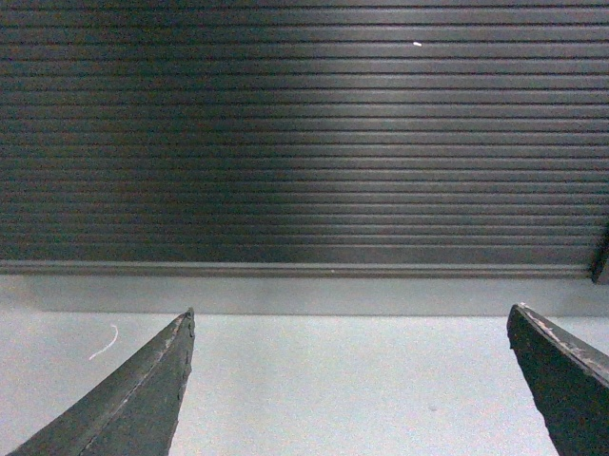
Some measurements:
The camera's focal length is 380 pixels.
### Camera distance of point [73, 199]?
Its depth is about 73.0 centimetres.

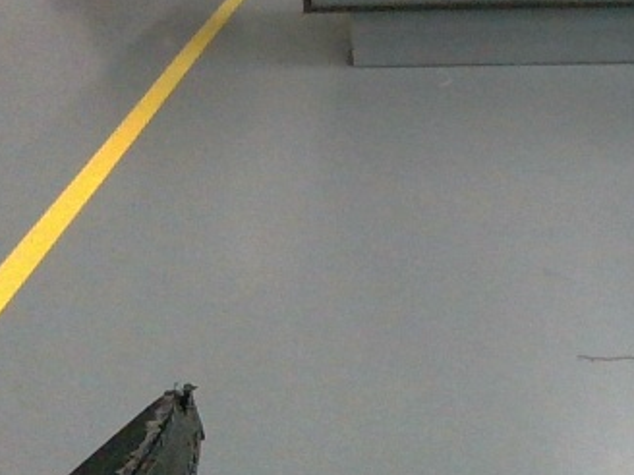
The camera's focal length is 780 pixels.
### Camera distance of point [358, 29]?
Its depth is about 183.4 centimetres.

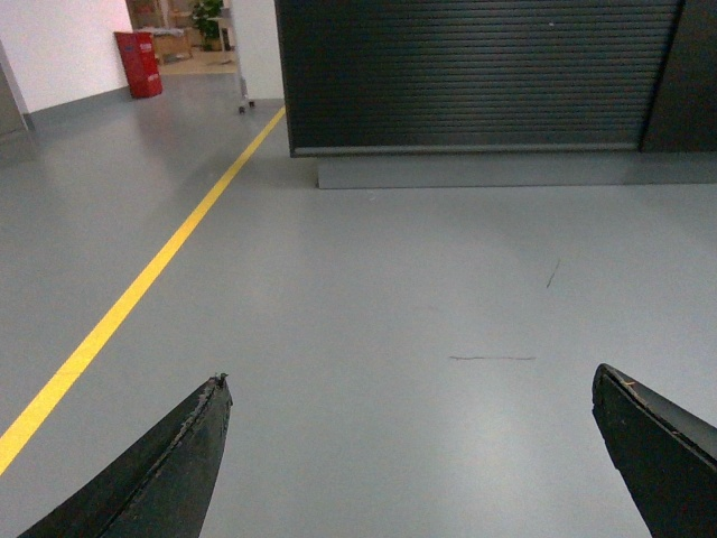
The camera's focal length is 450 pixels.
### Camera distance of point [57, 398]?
Its depth is about 89.9 centimetres.

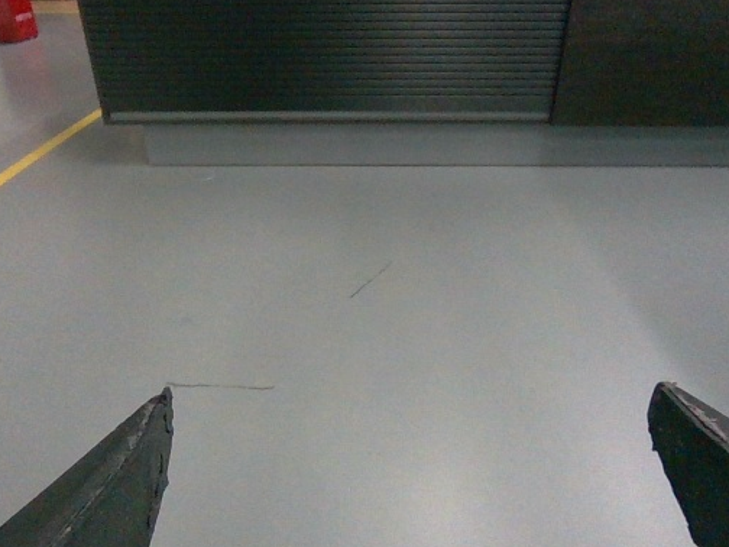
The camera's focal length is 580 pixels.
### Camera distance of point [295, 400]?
Its depth is about 95.6 centimetres.

